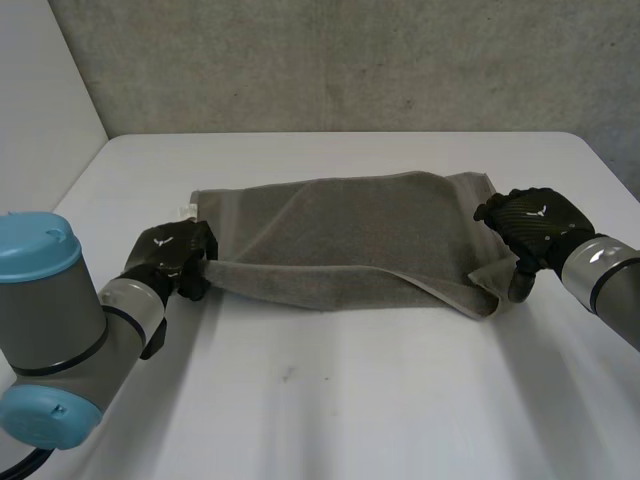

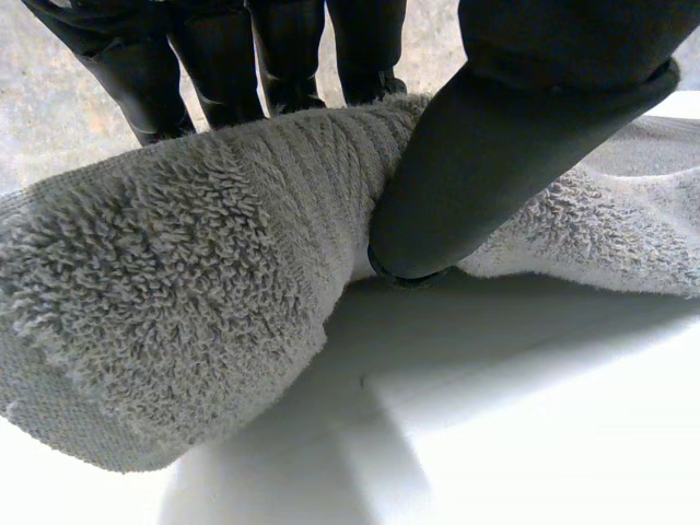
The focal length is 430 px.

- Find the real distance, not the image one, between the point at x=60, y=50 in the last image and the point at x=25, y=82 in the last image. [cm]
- About 6.1 cm.
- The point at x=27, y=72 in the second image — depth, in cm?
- About 53.8 cm.
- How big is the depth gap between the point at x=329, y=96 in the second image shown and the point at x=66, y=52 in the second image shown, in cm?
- About 13.6 cm.
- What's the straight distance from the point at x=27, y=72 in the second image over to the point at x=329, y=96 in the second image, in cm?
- About 40.3 cm.
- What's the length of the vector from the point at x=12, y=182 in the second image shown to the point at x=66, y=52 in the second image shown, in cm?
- About 18.8 cm.
